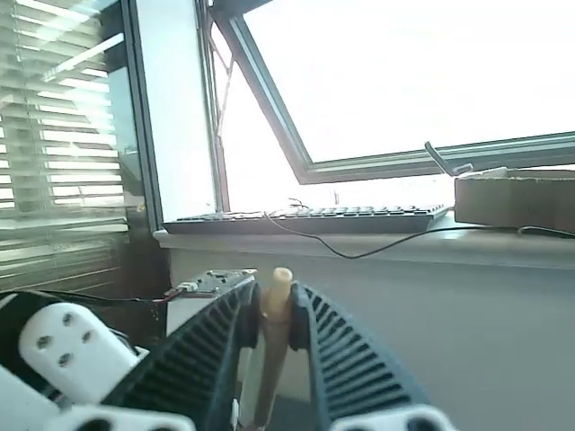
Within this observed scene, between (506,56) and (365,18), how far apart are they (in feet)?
0.889

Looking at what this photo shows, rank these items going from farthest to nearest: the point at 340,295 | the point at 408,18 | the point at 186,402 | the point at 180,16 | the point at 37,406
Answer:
1. the point at 180,16
2. the point at 408,18
3. the point at 340,295
4. the point at 37,406
5. the point at 186,402

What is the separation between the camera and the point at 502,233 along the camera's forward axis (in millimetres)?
410

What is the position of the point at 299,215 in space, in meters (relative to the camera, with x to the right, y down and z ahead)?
(0.004, 0.000, 0.555)

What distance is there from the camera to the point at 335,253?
1.680 ft

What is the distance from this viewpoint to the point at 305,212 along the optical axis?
1.919ft

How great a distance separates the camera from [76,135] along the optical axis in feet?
2.333

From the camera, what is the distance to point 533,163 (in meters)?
0.766

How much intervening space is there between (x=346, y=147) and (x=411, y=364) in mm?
613

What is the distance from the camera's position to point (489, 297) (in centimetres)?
43.9

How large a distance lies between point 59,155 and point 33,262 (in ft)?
0.595

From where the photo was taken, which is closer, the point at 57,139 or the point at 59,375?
the point at 59,375

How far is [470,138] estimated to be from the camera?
846 millimetres

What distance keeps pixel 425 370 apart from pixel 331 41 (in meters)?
0.670

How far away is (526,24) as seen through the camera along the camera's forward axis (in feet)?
2.228

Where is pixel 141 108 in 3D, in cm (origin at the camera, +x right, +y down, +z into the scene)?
(-29.3, -20.3, 76.6)

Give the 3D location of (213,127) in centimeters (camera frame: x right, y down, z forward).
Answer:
(-18.6, -19.6, 89.9)

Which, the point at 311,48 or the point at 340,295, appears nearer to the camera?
the point at 340,295

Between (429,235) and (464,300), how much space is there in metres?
0.085

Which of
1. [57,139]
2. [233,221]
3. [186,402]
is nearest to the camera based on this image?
[186,402]

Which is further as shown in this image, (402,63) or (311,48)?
(311,48)

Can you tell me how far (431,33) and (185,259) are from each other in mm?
621

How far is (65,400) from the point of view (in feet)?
0.511
